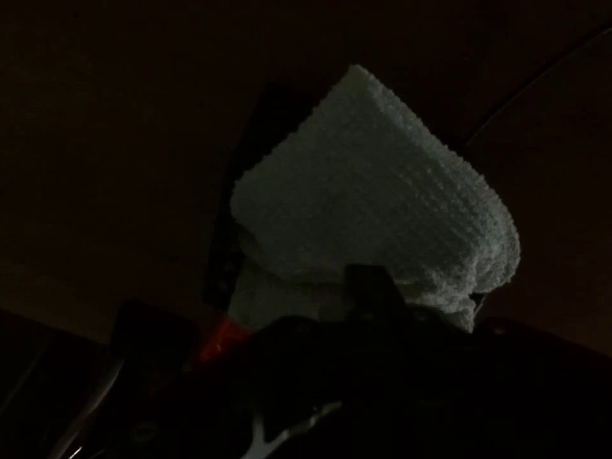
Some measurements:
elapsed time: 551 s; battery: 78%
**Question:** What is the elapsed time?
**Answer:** 551 s

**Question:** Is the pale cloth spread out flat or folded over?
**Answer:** Folded over

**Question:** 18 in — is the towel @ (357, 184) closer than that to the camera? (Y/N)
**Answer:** Y

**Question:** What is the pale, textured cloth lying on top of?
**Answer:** A dark object

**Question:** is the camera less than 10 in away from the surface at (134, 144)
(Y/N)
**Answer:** N

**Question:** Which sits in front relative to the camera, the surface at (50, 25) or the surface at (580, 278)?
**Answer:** The surface at (50, 25)

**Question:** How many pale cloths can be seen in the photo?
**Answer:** There is one pale cloth.

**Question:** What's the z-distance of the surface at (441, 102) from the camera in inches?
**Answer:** 12.1 in

